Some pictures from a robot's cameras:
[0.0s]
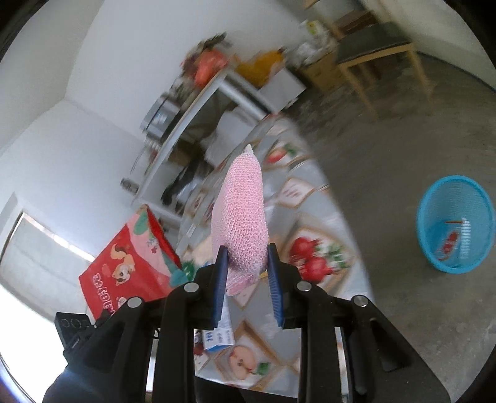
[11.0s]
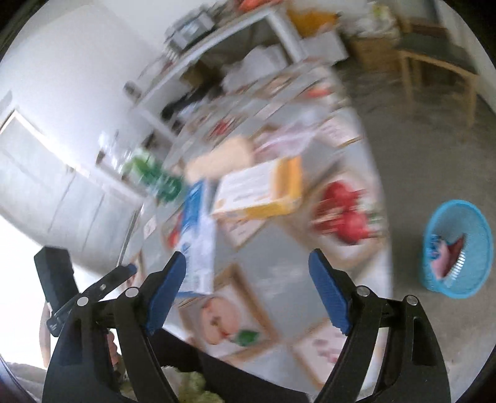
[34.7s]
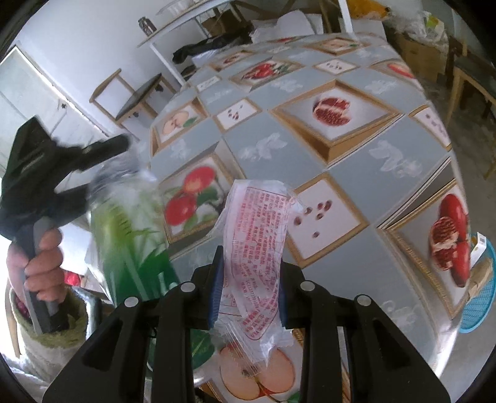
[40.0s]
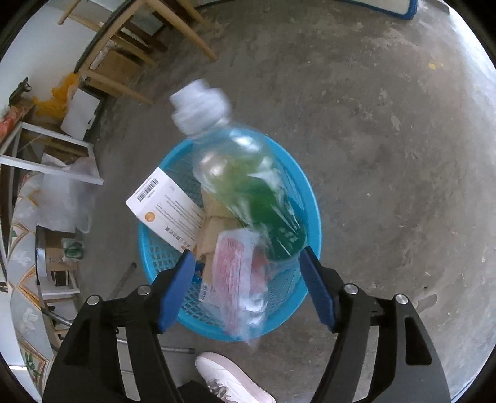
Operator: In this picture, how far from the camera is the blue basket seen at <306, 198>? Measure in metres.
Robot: 0.152 meters
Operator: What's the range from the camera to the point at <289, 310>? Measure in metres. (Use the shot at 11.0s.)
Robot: 0.172 meters
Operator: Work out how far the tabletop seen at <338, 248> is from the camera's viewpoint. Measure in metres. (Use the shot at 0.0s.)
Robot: 0.249 meters
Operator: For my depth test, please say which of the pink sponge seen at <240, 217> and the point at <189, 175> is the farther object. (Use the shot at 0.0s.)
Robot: the point at <189, 175>
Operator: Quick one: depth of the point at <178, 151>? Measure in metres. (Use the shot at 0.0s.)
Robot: 1.875 meters
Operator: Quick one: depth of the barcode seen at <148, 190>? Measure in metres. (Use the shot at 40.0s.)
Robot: 0.221 meters
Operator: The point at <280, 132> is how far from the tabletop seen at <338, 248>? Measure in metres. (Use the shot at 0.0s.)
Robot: 0.406 meters
